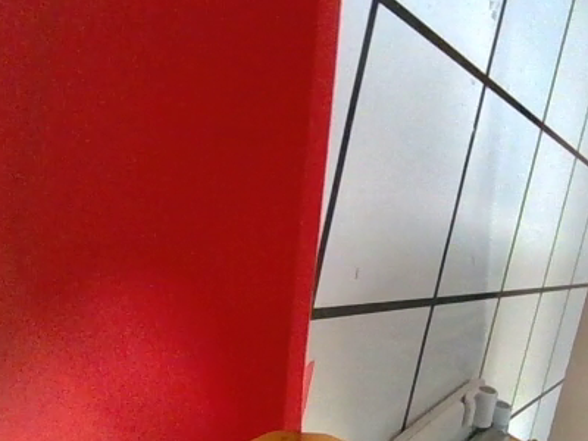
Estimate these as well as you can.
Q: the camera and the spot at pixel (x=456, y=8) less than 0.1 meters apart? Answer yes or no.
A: No
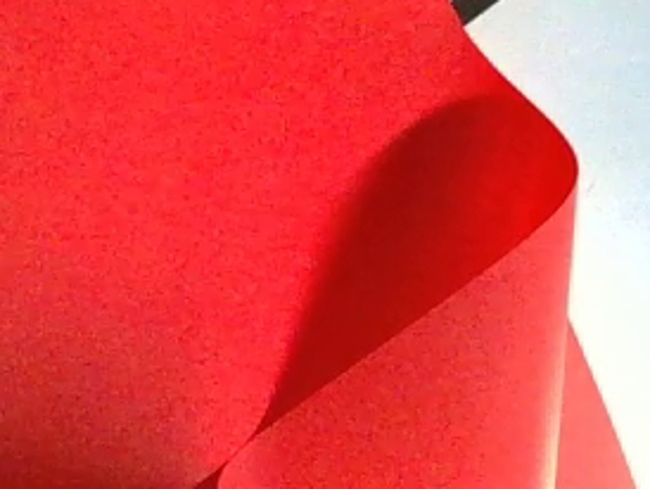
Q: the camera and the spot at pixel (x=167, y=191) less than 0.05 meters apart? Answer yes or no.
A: No
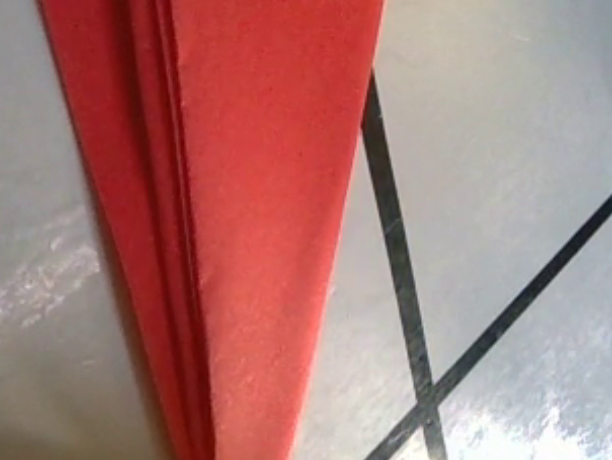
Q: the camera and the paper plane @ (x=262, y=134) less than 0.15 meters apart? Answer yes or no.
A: Yes
